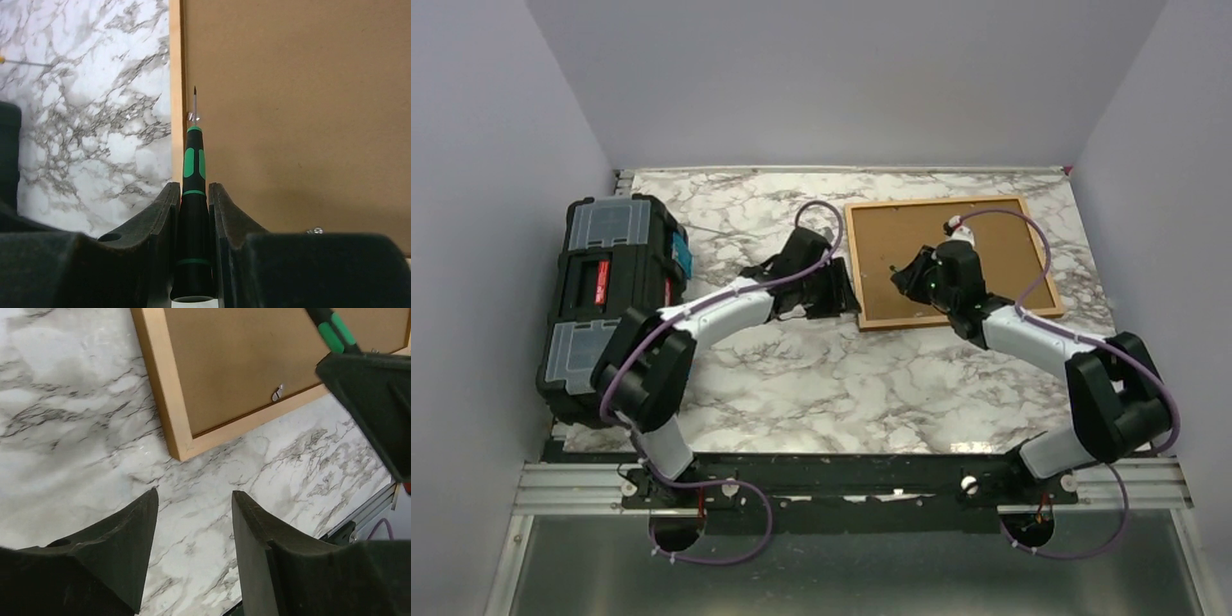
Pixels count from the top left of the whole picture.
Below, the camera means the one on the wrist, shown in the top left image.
Input: Determine whether the black-and-green screwdriver near (193, 167) is located at a distance greater than 9.2 inches from the camera.
Output: No.
Input: What is the distance between the spot at pixel (285, 170) and the spot at pixel (35, 200), measured point to point? No need to be exact. Write numbers in words.
Output: Seventeen inches.
Input: Say the depth of the spot at pixel (35, 200). No need to be exact. Write numbers in words.
Output: Seventeen inches.
